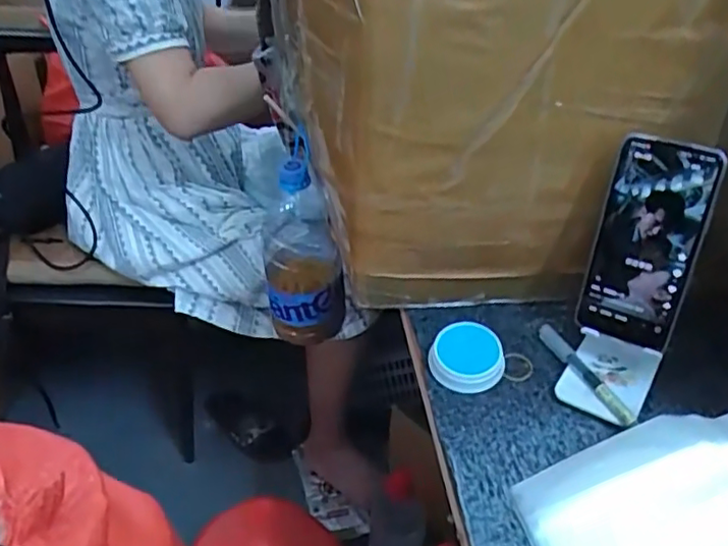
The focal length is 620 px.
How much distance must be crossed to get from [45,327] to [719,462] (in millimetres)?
1065

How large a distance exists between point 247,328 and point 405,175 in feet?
1.953

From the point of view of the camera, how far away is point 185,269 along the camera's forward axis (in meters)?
1.034

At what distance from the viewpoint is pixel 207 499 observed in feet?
4.226

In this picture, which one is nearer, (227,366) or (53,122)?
(227,366)

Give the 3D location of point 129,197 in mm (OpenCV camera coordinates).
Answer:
(-373, -121, 1023)

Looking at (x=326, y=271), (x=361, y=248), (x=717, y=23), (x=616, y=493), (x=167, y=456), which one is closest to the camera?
(x=616, y=493)

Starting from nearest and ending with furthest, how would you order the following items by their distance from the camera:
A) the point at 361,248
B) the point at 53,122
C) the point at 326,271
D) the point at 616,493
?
the point at 616,493 < the point at 361,248 < the point at 326,271 < the point at 53,122

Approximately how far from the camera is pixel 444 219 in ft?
1.710

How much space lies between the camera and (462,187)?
513 millimetres

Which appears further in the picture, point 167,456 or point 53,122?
point 53,122

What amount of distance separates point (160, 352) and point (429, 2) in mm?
979

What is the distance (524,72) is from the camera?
0.457 metres

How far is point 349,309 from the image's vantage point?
40.06 inches

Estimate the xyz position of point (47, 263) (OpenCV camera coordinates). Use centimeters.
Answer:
(-52.8, -1.6, 108.0)

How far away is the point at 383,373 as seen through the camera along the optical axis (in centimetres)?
127.9

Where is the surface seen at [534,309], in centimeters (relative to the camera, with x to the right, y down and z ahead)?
(16.6, 3.5, 59.8)

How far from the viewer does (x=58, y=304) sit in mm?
1064

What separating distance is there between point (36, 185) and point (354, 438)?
0.784 m

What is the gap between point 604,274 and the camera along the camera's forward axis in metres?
0.494

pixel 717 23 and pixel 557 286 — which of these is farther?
pixel 557 286

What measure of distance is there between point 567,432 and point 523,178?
20.6cm

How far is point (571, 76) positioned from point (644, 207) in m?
0.114
